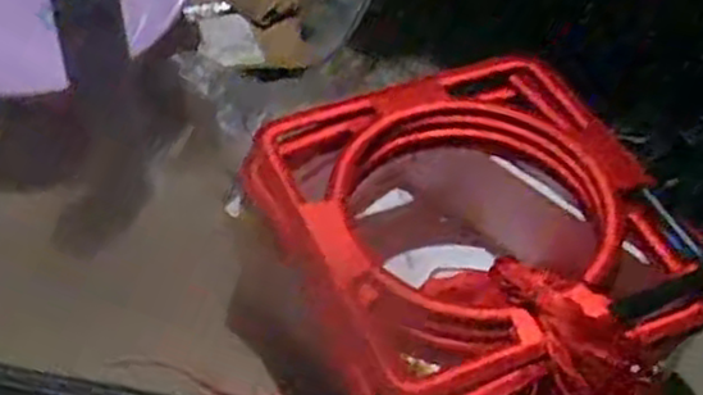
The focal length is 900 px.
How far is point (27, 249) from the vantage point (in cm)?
103.4

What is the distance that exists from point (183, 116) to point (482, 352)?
47.9 cm

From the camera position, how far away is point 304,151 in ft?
3.075

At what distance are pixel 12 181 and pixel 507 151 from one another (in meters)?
0.547

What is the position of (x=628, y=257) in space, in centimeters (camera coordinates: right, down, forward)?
(26.6, 5.7, 86.3)

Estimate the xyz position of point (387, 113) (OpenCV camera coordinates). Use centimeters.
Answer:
(3.7, -8.6, 93.2)

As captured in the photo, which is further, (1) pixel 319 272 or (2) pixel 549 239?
(2) pixel 549 239

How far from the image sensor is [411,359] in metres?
0.783

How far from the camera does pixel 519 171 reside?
0.946 metres

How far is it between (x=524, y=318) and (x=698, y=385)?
0.421m

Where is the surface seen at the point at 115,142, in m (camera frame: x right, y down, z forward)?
(-0.269, -0.062, 1.041)

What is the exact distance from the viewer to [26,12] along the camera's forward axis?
1172 mm

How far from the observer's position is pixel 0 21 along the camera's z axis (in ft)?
3.842

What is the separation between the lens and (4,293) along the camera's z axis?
1029 millimetres

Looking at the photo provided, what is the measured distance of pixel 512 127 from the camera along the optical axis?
0.936 m

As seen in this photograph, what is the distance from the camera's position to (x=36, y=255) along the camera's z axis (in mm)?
1040

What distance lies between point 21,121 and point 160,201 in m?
0.181

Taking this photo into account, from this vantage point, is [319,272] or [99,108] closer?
[319,272]

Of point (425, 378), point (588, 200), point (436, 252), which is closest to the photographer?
point (425, 378)

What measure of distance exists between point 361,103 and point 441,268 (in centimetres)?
21.4

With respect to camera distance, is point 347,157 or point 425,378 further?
point 347,157

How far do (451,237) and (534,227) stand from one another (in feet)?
0.302

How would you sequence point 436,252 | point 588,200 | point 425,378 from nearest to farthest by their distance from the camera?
point 425,378 → point 588,200 → point 436,252
